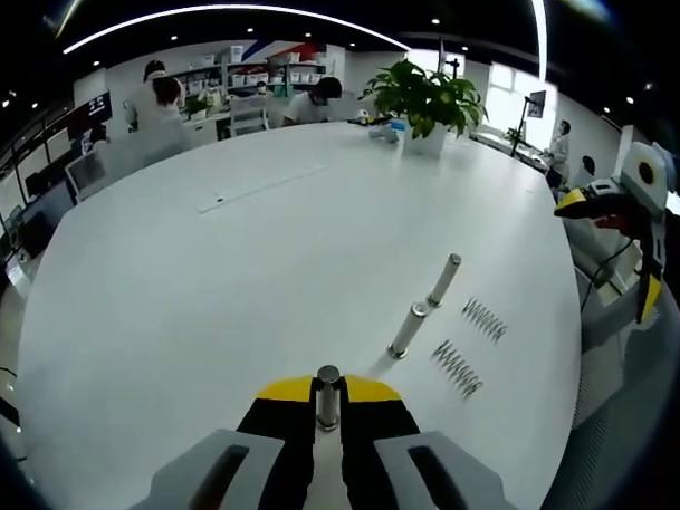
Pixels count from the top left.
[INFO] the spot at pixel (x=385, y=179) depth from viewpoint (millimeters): 483
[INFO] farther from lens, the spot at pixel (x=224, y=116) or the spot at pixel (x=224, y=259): spot at pixel (x=224, y=116)
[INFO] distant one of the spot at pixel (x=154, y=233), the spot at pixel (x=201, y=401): spot at pixel (x=154, y=233)
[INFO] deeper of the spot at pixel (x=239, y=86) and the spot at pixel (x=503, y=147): spot at pixel (x=239, y=86)
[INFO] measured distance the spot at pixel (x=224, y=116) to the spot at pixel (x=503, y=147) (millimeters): 3584
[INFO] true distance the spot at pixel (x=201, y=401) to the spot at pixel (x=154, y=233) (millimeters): 290
